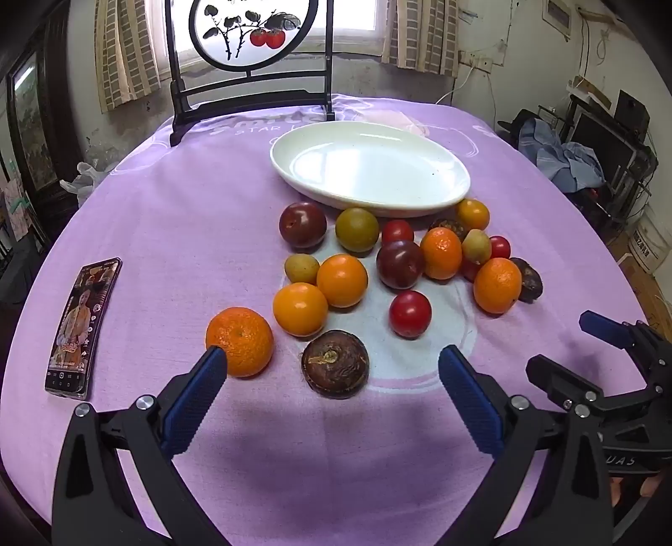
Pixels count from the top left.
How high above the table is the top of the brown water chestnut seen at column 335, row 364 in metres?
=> Approximately 0.022 m
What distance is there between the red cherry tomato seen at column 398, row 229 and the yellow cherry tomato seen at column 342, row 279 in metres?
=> Approximately 0.079 m
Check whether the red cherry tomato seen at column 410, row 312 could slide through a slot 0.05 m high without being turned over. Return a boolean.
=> True
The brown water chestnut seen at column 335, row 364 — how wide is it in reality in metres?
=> Approximately 0.040 m
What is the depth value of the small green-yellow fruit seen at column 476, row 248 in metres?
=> Approximately 0.179 m
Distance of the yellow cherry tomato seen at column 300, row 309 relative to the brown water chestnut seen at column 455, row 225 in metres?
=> Approximately 0.170 m
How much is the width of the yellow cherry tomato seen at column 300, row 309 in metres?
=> Approximately 0.036 m
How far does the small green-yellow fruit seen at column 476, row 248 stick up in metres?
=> Approximately 0.045 m
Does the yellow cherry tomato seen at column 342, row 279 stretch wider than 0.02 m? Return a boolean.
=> True
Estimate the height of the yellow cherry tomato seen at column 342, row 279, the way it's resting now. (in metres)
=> Approximately 0.031 m
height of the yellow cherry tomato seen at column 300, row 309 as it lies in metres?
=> Approximately 0.028 m
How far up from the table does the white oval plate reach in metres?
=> Approximately 0.035 m
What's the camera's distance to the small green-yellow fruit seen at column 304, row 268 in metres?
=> Approximately 0.192 m
